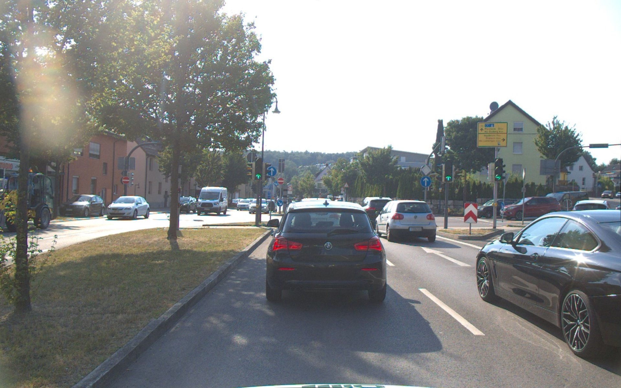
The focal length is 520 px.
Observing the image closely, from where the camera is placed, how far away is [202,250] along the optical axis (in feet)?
44.0

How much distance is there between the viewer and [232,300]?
771 centimetres

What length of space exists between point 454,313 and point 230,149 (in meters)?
10.8

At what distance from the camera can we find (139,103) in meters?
14.1

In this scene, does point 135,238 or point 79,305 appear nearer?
point 79,305

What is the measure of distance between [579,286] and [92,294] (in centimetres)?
606

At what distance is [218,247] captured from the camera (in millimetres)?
14332

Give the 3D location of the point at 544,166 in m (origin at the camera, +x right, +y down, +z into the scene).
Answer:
(23.54, -2.42, 53.60)

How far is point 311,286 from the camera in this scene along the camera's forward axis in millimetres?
6792

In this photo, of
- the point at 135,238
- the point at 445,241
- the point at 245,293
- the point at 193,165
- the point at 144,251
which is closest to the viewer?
the point at 245,293

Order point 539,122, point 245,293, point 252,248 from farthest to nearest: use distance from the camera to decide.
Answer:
point 539,122 > point 252,248 > point 245,293

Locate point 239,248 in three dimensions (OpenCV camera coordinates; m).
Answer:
(-2.05, 1.49, 14.16)

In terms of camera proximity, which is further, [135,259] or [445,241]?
[445,241]

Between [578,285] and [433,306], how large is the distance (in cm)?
237

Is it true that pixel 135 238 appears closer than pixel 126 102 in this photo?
No

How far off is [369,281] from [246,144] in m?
9.59

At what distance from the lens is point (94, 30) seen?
5378 millimetres

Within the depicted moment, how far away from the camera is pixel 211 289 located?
8330mm

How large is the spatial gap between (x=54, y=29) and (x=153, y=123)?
30.2 ft

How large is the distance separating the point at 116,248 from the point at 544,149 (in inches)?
2115

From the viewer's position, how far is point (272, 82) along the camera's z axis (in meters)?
16.1

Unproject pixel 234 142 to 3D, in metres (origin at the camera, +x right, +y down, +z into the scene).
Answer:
(-2.49, -1.41, 15.95)

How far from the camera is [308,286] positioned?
268 inches
